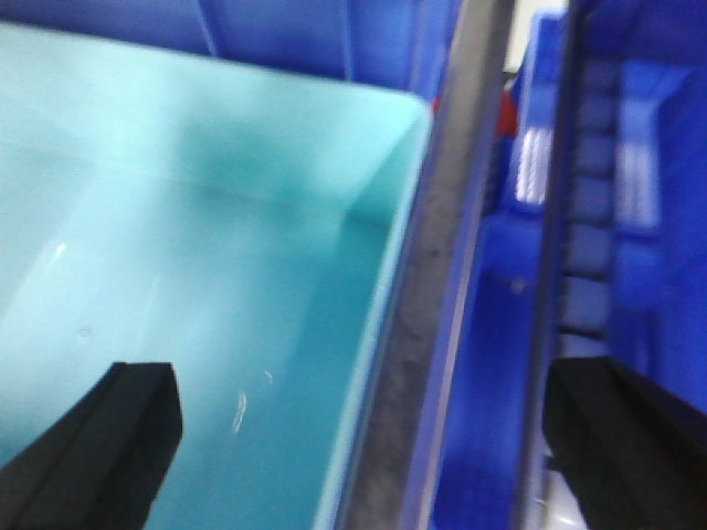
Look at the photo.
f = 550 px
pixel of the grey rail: (442,277)
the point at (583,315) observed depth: 318 millimeters
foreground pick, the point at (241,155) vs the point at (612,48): the point at (241,155)
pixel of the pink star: not in view
